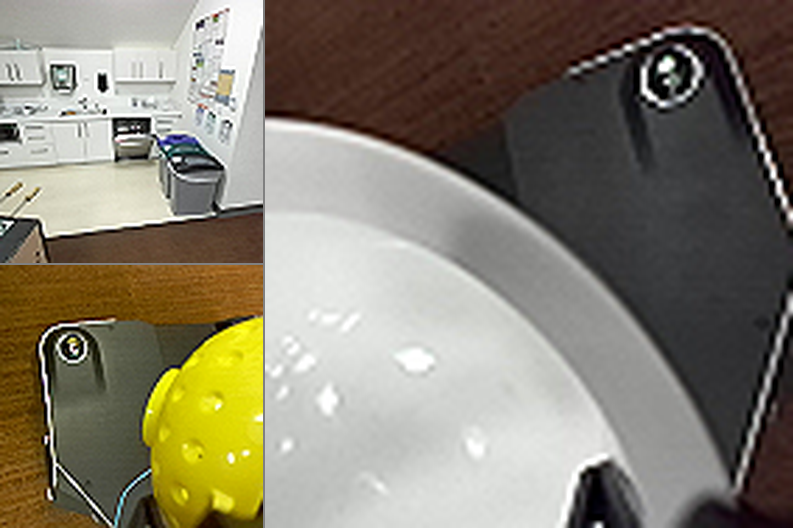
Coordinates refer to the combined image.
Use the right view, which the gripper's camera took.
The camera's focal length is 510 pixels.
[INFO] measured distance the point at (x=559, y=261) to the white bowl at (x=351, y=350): 0.088 metres.
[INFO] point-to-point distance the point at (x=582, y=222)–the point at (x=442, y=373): 0.304 metres.
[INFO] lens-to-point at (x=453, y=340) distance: 0.170 metres.
